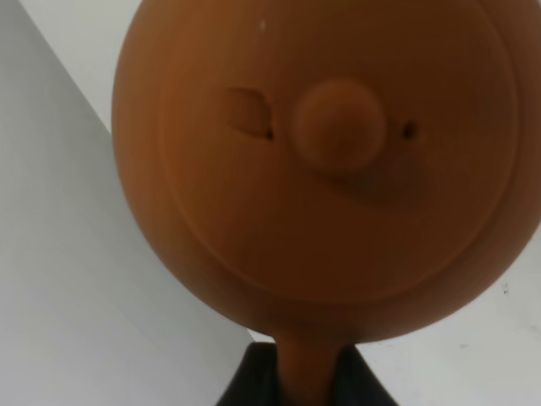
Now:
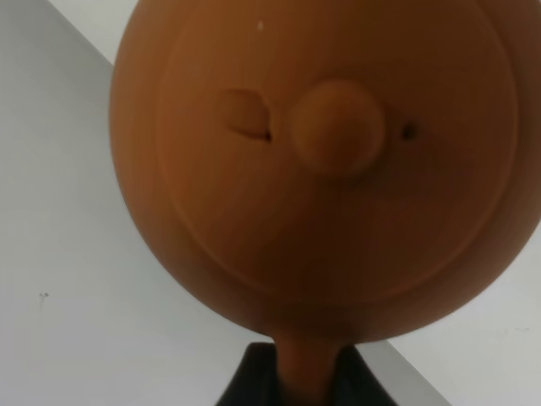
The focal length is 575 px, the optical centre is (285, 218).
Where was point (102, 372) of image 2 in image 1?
out of view
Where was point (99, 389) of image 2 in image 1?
out of view
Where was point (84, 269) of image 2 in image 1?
out of view
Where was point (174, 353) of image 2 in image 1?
[32, 315]
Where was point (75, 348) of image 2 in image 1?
out of view
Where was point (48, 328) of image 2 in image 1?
out of view
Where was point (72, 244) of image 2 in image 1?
out of view
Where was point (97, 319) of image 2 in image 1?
out of view
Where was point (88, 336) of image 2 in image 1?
out of view
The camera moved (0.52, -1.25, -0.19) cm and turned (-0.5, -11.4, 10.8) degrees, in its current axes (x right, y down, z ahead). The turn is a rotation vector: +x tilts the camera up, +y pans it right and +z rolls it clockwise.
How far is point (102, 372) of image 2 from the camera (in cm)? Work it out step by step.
Same point in image 1: out of view, so can't triangulate
Estimated depth ~ 39.5 cm
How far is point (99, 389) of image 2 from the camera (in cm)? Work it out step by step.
Same point in image 1: out of view, so can't triangulate
Estimated depth ~ 39.5 cm
